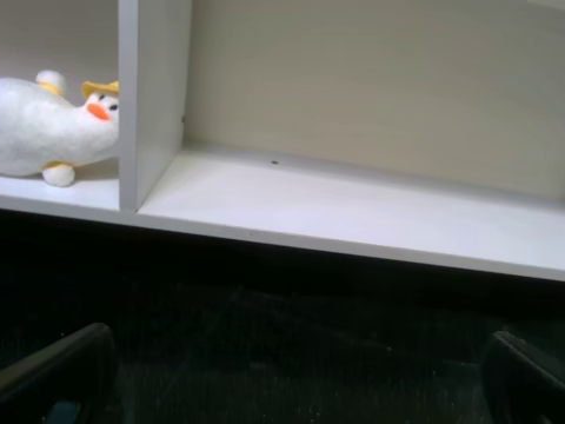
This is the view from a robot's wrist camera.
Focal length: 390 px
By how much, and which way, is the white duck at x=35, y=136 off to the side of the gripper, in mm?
206 millimeters left, approximately.

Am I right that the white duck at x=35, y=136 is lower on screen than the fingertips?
No.

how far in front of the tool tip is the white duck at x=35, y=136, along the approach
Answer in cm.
Estimated 18.4 centimeters.

